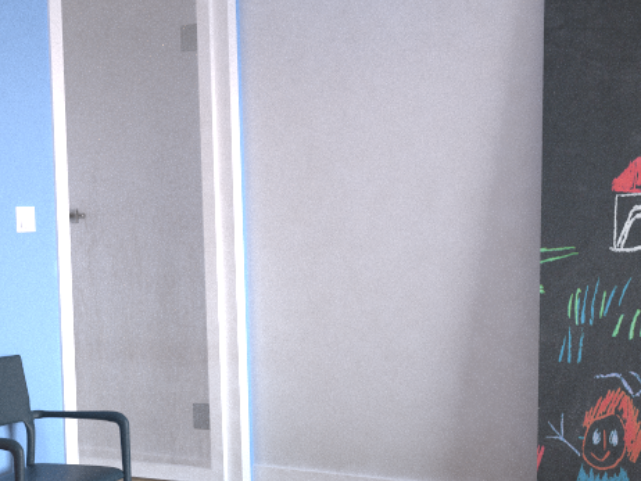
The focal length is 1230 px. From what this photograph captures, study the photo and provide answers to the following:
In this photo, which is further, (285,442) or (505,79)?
(285,442)

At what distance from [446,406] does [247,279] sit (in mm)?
974

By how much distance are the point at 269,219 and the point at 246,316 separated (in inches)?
15.8

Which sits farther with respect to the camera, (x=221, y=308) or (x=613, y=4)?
(x=221, y=308)

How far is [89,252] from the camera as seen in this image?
5.12 meters

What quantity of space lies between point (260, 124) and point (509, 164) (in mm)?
1065

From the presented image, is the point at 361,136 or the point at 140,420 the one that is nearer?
the point at 361,136

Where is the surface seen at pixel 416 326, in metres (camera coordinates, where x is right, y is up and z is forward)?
(0.35, -0.31, 4.50)

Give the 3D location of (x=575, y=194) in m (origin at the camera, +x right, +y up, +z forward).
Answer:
(0.83, 0.15, 4.04)

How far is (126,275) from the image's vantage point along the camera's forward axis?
5.03 m

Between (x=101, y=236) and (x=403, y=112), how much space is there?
4.66 ft

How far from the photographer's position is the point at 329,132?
15.3 ft

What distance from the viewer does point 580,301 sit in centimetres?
400

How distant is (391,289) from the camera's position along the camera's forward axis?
14.9 feet

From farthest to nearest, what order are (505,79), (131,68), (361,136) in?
(131,68)
(361,136)
(505,79)

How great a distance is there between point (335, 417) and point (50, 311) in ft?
4.18

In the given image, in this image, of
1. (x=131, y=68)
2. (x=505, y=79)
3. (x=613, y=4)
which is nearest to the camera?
(x=613, y=4)

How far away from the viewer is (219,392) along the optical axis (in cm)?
483

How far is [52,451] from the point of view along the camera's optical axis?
3943 millimetres

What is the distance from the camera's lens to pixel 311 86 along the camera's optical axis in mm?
4693

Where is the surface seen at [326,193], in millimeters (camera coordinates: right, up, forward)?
(23, 179, 4677)

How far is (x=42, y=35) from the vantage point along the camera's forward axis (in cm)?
393

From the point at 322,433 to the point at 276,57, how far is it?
1.46 m
